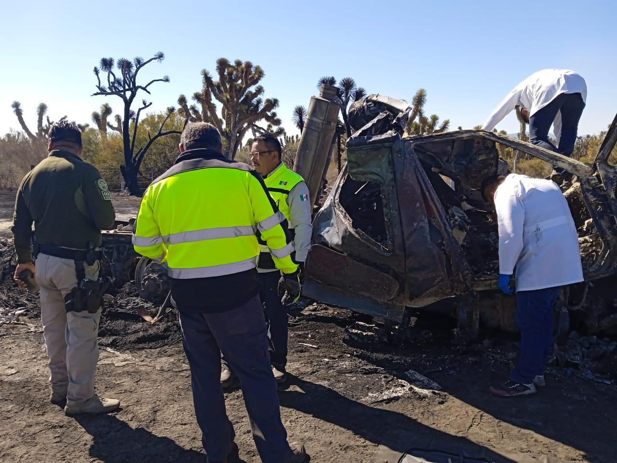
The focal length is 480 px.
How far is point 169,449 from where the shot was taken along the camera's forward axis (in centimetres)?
288

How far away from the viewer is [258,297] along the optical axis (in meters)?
2.57

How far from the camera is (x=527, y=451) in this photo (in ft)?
9.11

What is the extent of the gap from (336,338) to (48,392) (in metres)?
2.50

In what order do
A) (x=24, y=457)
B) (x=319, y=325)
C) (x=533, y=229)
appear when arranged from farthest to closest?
(x=319, y=325) > (x=533, y=229) > (x=24, y=457)

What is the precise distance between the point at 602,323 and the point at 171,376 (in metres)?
3.64

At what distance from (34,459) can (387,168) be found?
10.4 feet

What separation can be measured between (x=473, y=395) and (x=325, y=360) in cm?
127

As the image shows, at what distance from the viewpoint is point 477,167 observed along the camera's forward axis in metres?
4.80

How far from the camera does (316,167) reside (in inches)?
247

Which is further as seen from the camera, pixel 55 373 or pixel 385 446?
pixel 55 373

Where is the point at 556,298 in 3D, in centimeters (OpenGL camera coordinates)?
(192, -52, -369)

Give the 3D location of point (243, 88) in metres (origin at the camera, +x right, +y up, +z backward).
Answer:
(-3.33, 7.35, -24.48)

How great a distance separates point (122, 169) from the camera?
56.5ft

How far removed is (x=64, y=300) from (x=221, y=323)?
1.53 meters

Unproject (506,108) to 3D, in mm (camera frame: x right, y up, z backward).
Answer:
(2139, 1331, -5148)

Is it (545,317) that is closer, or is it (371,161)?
(545,317)

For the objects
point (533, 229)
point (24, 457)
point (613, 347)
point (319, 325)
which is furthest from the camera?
point (319, 325)

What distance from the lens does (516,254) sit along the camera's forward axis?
10.9 ft

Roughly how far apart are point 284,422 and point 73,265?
1801 millimetres

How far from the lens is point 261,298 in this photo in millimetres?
3826

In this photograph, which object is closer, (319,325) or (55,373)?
(55,373)

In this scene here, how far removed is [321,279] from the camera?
14.3 feet
